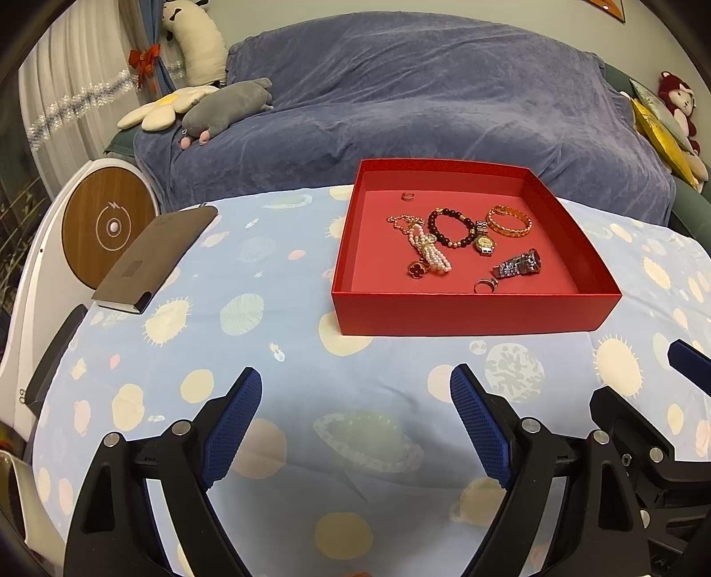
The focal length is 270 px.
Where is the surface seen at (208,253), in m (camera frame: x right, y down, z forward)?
(-0.193, -0.058, 0.316)

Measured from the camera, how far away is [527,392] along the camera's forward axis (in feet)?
0.540

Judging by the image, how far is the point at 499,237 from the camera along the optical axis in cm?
27.8

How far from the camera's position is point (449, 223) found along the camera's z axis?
0.301 metres

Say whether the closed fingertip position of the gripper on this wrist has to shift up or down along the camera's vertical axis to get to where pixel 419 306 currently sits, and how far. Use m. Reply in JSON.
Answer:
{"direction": "up", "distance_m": 0.029}

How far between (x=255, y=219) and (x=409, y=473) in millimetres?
349

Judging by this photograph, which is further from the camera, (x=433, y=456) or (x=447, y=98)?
(x=447, y=98)

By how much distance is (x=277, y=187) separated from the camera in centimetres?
81.0

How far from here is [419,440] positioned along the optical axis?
6.16 inches

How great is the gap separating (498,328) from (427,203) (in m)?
0.202

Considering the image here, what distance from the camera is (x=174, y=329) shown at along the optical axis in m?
0.237

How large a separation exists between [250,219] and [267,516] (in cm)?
35.0

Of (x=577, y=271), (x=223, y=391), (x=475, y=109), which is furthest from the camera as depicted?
(x=475, y=109)

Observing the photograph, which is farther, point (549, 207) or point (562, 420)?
point (549, 207)

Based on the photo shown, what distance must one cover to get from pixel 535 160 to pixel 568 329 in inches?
27.66

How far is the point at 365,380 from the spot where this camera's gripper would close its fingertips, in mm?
64

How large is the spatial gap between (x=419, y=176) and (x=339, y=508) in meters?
0.370

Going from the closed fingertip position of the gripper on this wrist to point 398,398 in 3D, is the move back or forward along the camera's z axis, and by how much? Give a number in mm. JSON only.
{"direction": "forward", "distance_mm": 47}

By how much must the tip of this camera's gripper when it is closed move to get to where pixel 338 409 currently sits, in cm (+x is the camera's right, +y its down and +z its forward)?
(-1.3, 4.1, 4.6)

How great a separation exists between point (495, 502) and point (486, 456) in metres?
0.102

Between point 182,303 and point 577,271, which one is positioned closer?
point 577,271

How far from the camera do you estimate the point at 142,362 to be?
0.694 feet

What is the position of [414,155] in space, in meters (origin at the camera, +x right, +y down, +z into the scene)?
(0.161, -0.405, 0.692)

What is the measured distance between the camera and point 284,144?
72.7 cm

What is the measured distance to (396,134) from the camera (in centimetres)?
67.2

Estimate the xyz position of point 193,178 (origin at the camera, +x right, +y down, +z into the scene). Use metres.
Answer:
(-0.596, -0.438, 0.807)

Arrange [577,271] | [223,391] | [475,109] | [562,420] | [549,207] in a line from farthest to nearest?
[475,109]
[549,207]
[577,271]
[223,391]
[562,420]
